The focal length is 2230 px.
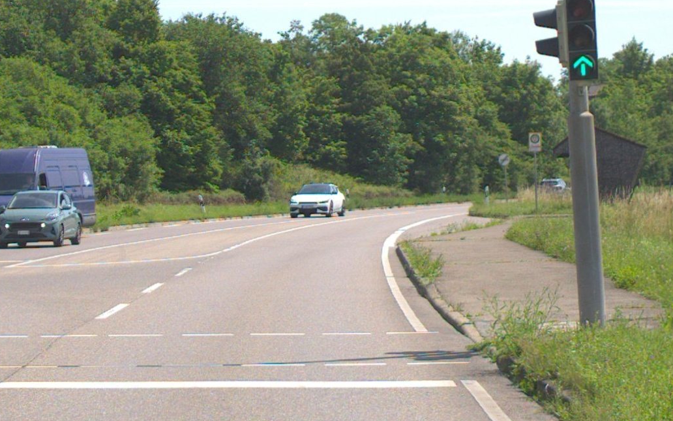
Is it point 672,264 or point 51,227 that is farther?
point 51,227

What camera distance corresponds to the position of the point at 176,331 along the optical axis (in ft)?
76.1

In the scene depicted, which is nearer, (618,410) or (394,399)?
(618,410)

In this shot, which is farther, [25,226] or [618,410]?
[25,226]

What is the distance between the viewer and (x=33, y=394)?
52.9 feet

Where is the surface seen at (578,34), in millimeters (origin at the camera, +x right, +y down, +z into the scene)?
(2247, -1629, 20981)

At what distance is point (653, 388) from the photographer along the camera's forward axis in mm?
13218

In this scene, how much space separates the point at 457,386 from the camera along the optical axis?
55.3ft

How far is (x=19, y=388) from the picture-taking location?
16.7 meters

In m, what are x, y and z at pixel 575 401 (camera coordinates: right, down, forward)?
(1.56, 1.23, 14.67)

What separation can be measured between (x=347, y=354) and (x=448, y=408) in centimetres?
493

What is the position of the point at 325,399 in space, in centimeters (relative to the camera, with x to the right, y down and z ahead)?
(-8, 132, 1576)

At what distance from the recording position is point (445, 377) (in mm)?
17645

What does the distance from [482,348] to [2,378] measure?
504cm

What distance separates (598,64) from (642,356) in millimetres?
6291

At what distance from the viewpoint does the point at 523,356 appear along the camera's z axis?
18.0 meters

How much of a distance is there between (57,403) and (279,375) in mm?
2734

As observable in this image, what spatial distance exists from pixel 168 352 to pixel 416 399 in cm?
488

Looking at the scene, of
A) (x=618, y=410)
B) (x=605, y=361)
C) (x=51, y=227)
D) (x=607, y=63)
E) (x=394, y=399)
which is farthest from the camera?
(x=51, y=227)

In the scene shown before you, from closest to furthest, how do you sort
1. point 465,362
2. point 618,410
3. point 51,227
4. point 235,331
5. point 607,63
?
point 618,410 → point 465,362 → point 607,63 → point 235,331 → point 51,227

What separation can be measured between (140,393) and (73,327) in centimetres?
768

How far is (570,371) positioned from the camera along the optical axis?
1576 cm

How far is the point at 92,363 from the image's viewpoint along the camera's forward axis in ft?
62.2
